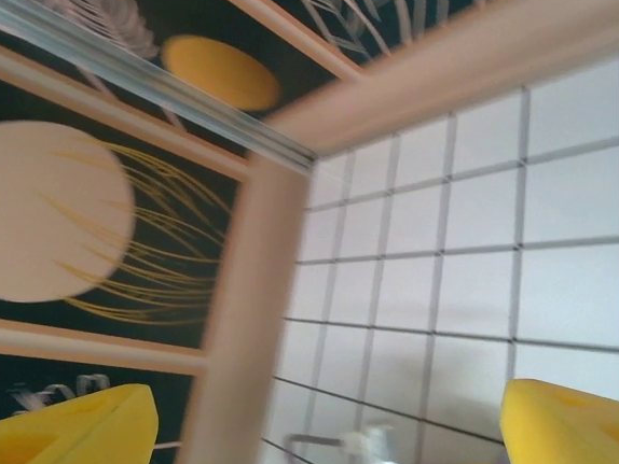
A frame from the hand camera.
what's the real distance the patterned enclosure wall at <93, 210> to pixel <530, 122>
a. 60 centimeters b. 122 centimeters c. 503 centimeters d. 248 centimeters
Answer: a
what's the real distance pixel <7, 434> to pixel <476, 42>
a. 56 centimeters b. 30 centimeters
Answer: a
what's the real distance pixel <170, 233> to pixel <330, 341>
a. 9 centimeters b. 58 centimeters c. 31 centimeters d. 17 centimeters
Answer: c
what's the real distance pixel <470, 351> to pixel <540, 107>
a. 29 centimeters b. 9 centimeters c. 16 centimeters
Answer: a
